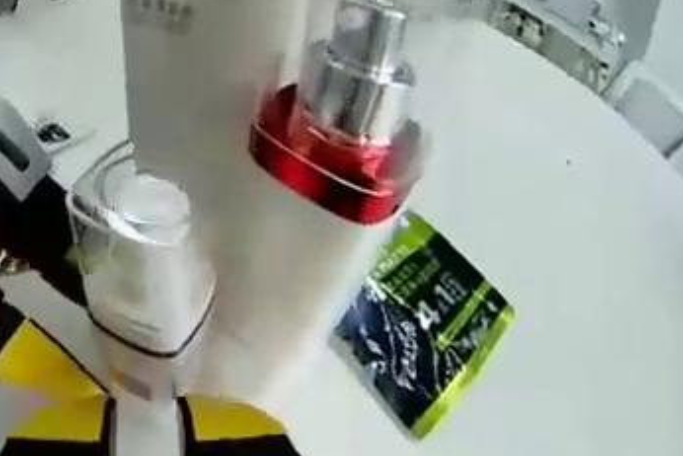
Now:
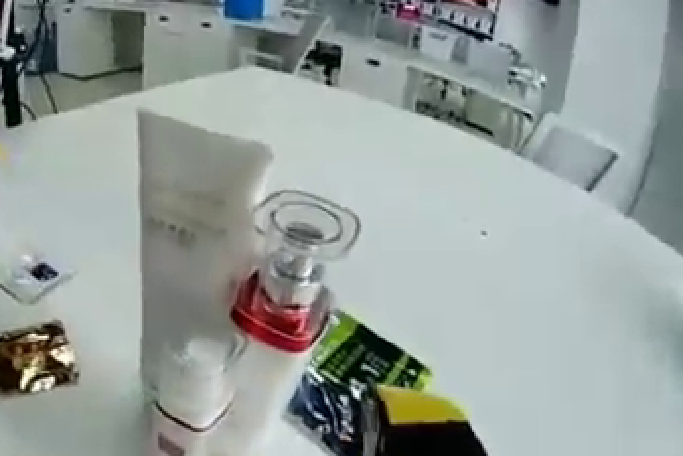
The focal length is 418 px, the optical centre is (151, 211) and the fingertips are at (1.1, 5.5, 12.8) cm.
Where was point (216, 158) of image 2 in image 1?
out of view
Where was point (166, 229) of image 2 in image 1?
[154, 10]
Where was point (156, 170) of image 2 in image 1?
out of view
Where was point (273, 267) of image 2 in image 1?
[324, 57]
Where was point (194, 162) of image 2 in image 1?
out of view
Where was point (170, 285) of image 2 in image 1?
[156, 101]
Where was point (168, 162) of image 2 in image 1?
out of view
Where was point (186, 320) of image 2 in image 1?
[181, 162]
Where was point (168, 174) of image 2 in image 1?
out of view
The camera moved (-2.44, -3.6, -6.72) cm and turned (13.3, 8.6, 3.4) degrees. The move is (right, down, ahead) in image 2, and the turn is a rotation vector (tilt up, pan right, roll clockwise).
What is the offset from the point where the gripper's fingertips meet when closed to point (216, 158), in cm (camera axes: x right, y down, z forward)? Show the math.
Match in image 1: out of view, so can't triangulate
Depth ≈ 15.3 cm
Right of the camera = (x - centre x) · depth / focal length = (216 - 151) · 15.3 / 418 = 2.4 cm
Down from the camera = (y - centre y) · depth / focal length = (158 - 211) · 15.3 / 418 = -1.9 cm
From the fingertips = (right, down, depth) - fingertips = (2.4, -1.9, 15.3) - (1.1, 5.5, 12.8) = (1.3, -7.4, 2.5) cm
Between the fingers? no
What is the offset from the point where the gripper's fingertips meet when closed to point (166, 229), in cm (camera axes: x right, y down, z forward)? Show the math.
Match in image 1: (154, 10)
Lens distortion: too large to triangulate
Depth ≈ 17.7 cm
Right of the camera = (x - centre x) · depth / focal length = (166 - 151) · 17.7 / 418 = 0.6 cm
Down from the camera = (y - centre y) · depth / focal length = (229 - 211) · 17.7 / 418 = 0.8 cm
From the fingertips = (right, down, depth) - fingertips = (0.6, 0.8, 17.7) - (1.1, 5.5, 12.8) = (-0.5, -4.7, 4.9) cm
Between the fingers? no
